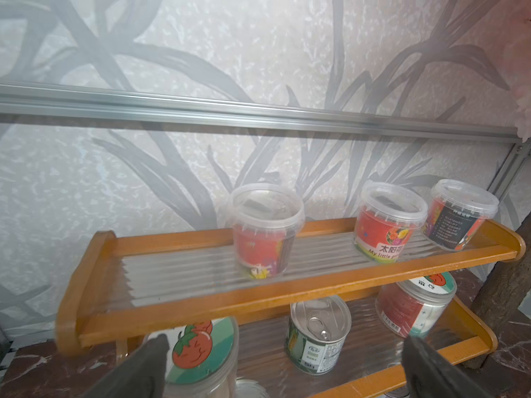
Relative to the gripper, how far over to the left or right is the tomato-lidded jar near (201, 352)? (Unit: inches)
left 2.8 inches
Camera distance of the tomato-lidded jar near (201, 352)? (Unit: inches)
8.3 inches
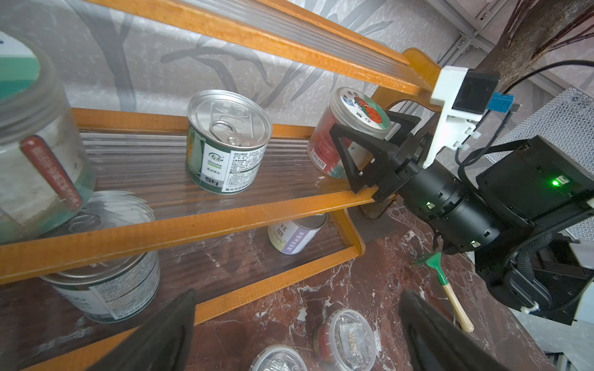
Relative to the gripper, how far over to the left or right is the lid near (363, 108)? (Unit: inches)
right 3.4 inches
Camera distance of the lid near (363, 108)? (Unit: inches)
10.4 inches
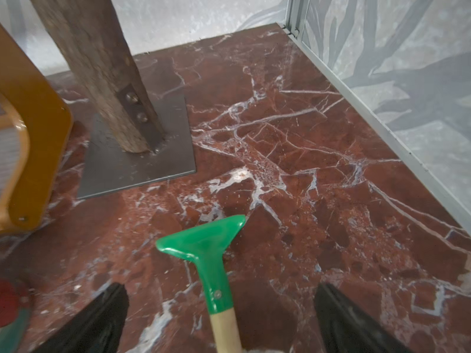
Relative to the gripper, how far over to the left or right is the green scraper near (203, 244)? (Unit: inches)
left 0.5 inches
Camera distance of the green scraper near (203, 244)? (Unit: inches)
6.0 inches
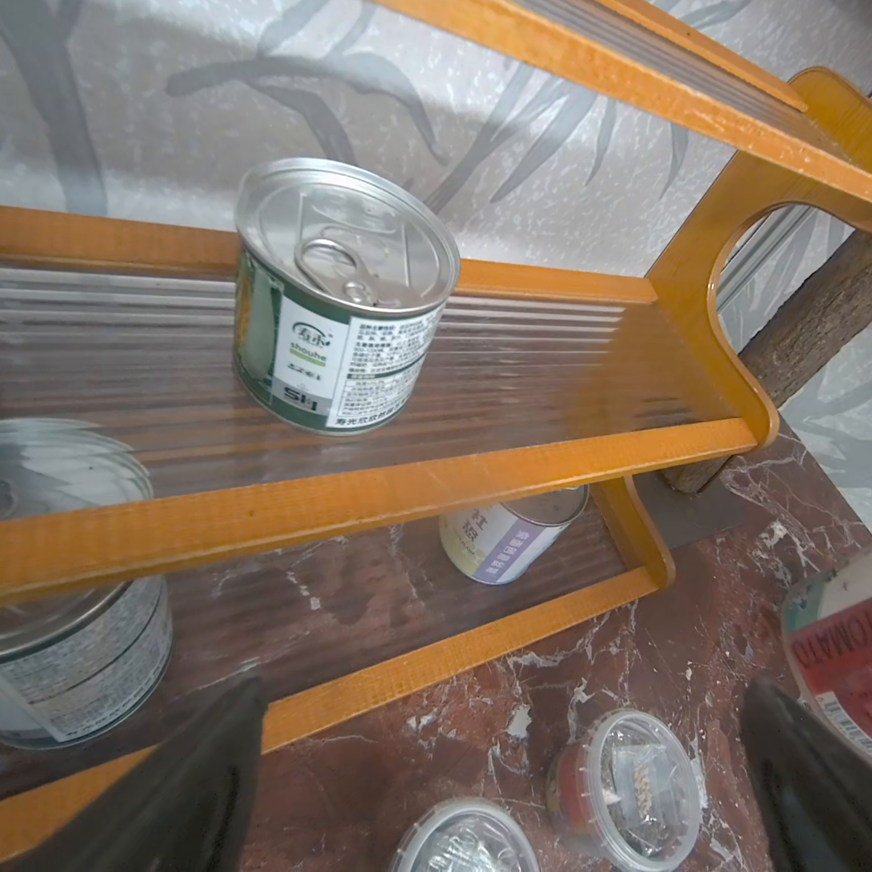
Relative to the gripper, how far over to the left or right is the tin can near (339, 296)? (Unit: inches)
left 1.9 inches
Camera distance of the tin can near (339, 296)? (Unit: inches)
5.9 inches
